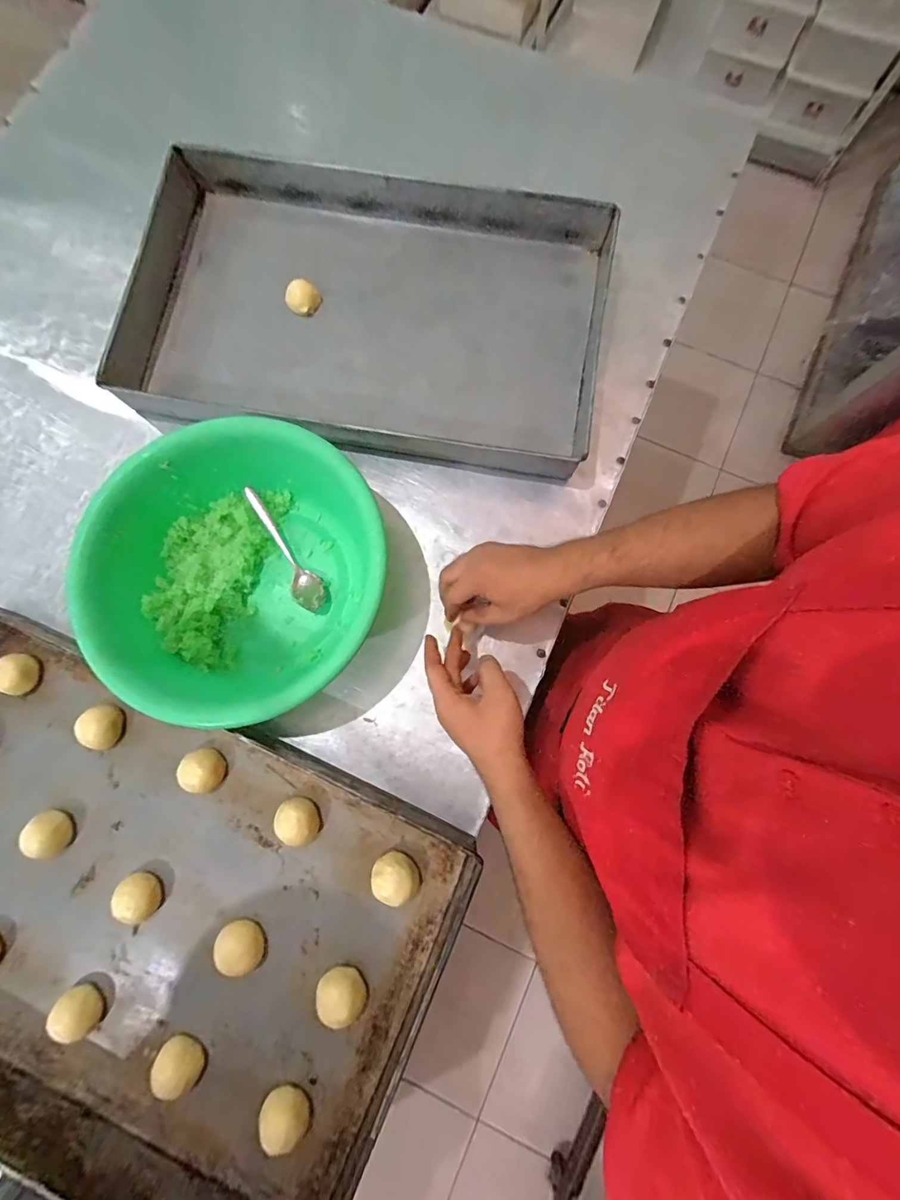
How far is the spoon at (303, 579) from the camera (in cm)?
55.7
